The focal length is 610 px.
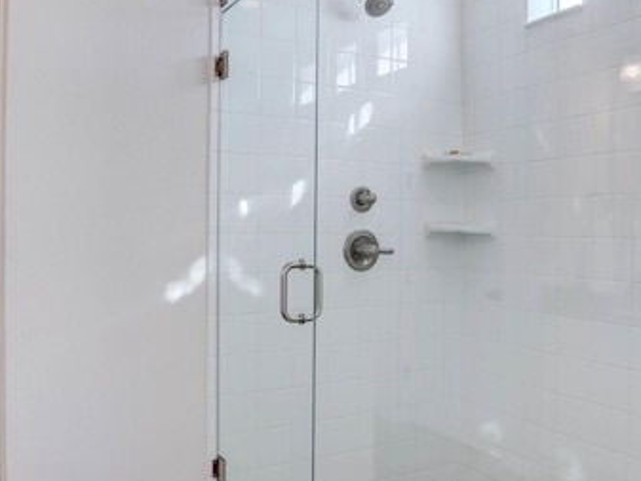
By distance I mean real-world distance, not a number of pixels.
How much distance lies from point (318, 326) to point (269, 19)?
104 cm

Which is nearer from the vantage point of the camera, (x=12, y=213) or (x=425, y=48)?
(x=12, y=213)

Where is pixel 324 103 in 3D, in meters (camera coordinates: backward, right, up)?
(-2.12, 0.01, 0.47)

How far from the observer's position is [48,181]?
6.33 feet

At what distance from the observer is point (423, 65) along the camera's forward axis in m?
2.43

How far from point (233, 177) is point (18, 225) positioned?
2.35 feet

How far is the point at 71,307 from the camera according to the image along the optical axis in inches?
77.7

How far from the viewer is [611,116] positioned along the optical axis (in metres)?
2.10

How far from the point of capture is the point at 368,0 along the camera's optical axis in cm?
224

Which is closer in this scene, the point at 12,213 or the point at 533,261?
the point at 12,213

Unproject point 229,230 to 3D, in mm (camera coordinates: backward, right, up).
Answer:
(-2187, -327, 35)

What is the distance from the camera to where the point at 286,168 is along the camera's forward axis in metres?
2.08

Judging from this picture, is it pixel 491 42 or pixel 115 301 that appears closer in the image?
pixel 115 301

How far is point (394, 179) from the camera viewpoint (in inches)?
91.6

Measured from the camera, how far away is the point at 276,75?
81.8 inches

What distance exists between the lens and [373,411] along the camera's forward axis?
2261 millimetres

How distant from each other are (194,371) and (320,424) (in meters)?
0.48

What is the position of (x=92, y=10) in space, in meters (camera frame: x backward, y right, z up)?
(-1.99, -0.75, 0.75)

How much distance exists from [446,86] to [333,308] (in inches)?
40.6

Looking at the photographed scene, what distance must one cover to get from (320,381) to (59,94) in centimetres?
127

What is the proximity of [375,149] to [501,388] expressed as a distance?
1.04 meters
